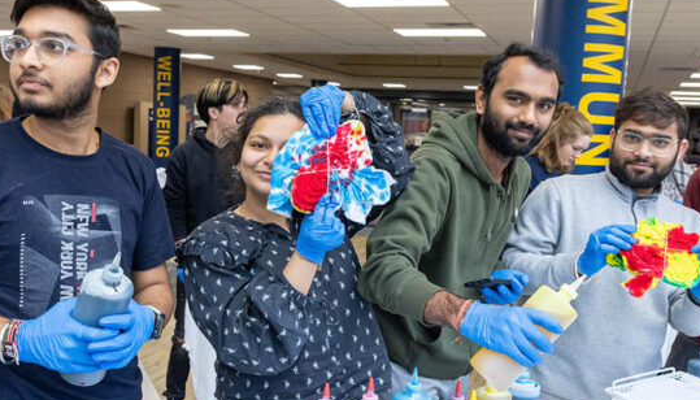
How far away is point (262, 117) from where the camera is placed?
1.65 meters

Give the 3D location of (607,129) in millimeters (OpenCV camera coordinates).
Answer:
(1345, -370, 3635)

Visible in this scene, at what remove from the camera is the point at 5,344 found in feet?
4.22

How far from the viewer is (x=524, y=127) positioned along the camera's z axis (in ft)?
6.26

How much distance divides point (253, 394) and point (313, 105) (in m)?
0.66

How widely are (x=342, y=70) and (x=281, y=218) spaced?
15.5 m

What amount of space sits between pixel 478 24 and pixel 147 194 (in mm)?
8164

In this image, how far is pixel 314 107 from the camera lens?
1.45 metres

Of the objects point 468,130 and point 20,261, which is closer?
point 20,261

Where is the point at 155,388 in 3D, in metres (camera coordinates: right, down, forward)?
(-1.18, 1.14, 4.03)

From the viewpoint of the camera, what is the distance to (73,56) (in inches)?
58.8

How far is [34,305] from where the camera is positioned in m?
1.40

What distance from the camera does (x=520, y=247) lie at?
80.0 inches

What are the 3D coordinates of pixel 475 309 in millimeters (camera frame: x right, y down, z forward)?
(264, 231, 1437)

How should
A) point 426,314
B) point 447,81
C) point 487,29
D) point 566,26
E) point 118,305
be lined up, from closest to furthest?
1. point 118,305
2. point 426,314
3. point 566,26
4. point 487,29
5. point 447,81

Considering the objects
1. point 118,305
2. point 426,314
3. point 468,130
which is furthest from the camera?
point 468,130

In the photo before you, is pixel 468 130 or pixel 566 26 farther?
pixel 566 26

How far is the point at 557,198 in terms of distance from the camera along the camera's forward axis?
2.05 meters

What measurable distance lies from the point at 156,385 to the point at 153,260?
2.74 meters

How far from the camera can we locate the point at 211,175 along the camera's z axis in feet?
11.7

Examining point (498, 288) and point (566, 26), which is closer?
point (498, 288)

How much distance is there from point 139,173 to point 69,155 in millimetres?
185

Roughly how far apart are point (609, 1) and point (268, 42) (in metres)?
8.82
